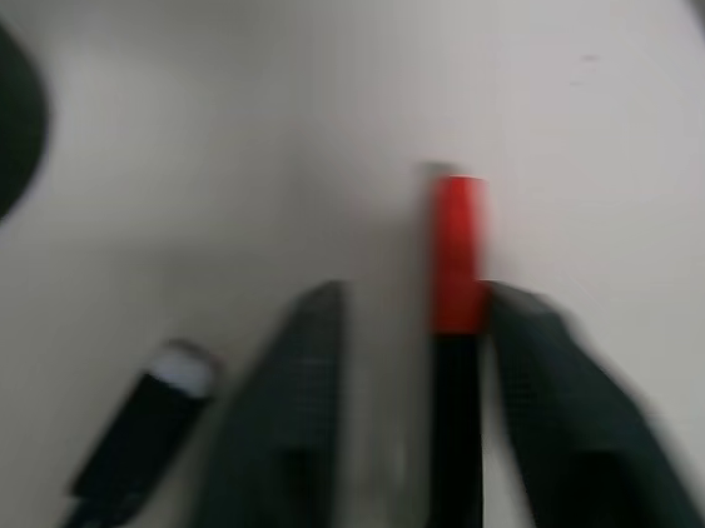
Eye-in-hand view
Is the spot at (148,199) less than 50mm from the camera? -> no
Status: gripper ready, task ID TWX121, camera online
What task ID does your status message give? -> TWX121
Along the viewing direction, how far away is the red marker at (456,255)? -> 96mm from the camera.
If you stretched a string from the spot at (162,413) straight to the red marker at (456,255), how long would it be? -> They're about 60mm apart.
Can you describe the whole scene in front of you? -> I'm looking at a pale surface in a blurry view, with my two dark gripper fingers on either side of a slim black object with a red end. To the left is a small black object with a light grey end, and part of a dark rounded shape shows at the left edge.
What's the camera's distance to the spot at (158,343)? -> Depth: 95mm.
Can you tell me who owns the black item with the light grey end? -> No, I can't tell from the photo.
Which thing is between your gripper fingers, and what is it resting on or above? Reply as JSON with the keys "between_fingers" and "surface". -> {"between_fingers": "slim black stick with a red end", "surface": "pale, whitish-grey surface"}
